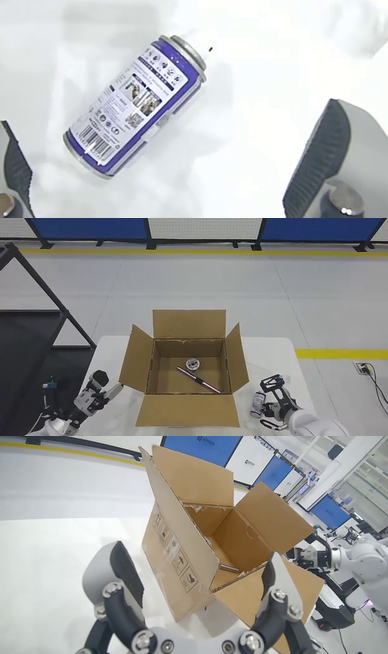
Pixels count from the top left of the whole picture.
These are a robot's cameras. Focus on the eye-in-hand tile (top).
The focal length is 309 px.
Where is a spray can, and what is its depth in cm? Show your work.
Pixel: (136, 105)
Edge pixels: (81, 162), (192, 48)
Size in the image = √((192 - 81)² + (162 - 48)²) = 159 px
Real size ≈ 9.7 cm
Distance from the camera = focal length × real size / size in the image = 309 × 9.7 / 159 = 18.9 cm
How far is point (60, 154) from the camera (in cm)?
22.6
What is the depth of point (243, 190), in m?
0.240
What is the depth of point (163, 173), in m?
0.234
